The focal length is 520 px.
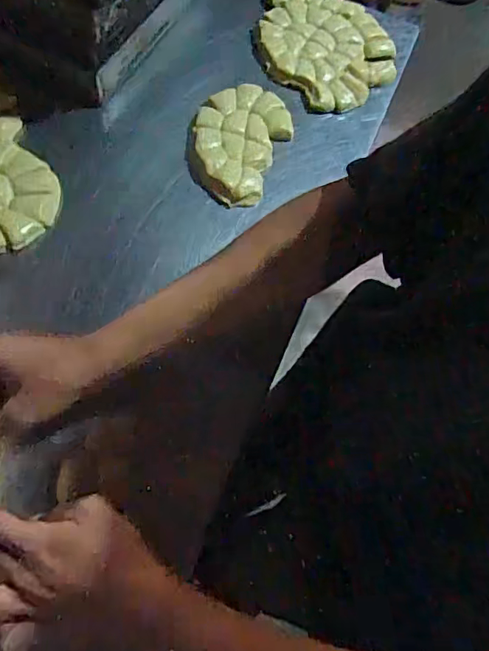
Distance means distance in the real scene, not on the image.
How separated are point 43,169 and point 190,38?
317mm

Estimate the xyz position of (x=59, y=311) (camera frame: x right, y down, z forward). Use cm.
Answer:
(-20.7, -2.4, 58.1)

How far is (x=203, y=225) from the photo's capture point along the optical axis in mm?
598

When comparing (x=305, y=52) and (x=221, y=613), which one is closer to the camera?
(x=221, y=613)

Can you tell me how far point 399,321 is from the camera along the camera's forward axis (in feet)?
1.435

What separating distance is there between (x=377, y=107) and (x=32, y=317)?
52.9 centimetres

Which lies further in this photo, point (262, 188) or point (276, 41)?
point (276, 41)

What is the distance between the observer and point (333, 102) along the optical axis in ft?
2.185

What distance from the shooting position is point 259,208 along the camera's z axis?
0.610 metres

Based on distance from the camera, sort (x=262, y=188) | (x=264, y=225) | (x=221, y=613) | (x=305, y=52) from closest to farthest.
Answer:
1. (x=221, y=613)
2. (x=264, y=225)
3. (x=262, y=188)
4. (x=305, y=52)

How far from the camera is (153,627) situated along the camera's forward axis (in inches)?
15.19

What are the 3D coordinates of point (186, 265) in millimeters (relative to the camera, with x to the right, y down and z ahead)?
(-66, -76, 591)

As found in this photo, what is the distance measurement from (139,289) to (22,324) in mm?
132

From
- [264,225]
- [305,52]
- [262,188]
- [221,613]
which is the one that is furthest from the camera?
[305,52]

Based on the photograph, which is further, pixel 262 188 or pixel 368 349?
pixel 262 188

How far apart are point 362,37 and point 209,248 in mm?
426

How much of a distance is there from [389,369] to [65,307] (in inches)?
13.91

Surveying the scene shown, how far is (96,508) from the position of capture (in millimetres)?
418

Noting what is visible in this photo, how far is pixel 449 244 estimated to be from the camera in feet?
1.335

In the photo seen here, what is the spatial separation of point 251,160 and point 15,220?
0.285m

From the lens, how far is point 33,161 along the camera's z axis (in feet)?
1.901

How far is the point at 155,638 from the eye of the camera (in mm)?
383

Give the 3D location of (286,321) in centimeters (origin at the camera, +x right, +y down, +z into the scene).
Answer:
(3.6, -1.1, 45.9)
